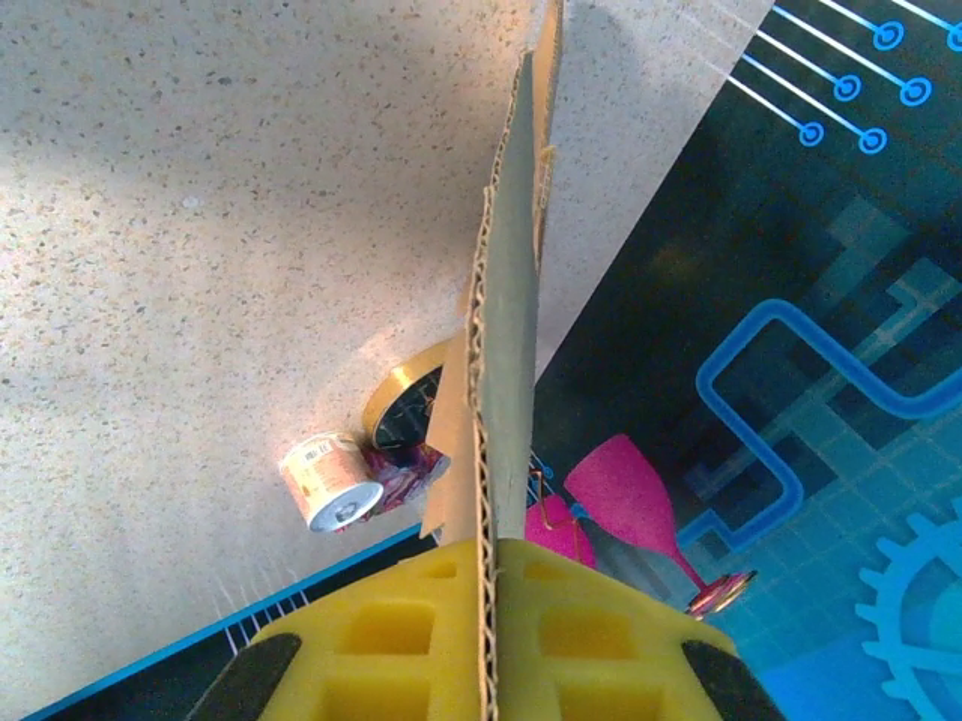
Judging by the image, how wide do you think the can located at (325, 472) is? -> 6.9 centimetres wide.
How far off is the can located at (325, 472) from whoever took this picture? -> Depth: 51.4 centimetres.
